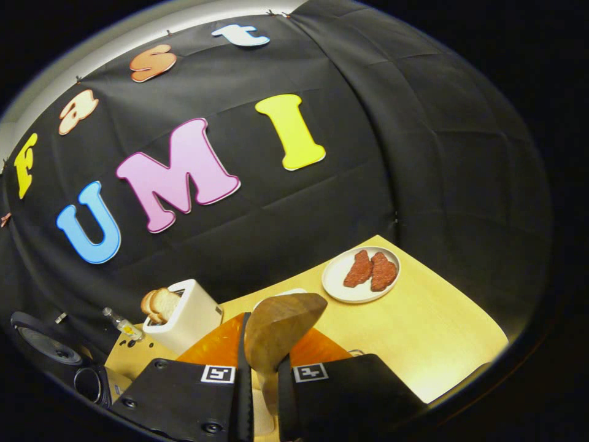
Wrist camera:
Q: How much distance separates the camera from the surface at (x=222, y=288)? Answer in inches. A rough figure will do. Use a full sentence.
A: From where the picture was taken, the surface at (x=222, y=288) is about 25 in away.
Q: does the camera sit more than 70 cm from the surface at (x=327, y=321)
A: no
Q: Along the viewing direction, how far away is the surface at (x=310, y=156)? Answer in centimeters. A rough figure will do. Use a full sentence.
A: From where the picture was taken, the surface at (x=310, y=156) is about 66 cm away.
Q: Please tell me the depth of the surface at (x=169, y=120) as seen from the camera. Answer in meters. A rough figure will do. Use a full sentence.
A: The depth of the surface at (x=169, y=120) is 0.45 m.
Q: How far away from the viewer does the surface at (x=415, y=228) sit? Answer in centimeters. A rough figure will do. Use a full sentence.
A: Along the camera's viewing axis, the surface at (x=415, y=228) is 78 cm out.
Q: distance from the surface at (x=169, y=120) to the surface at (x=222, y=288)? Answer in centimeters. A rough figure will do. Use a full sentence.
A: Between the surface at (x=169, y=120) and the surface at (x=222, y=288), the distance is 69 cm.
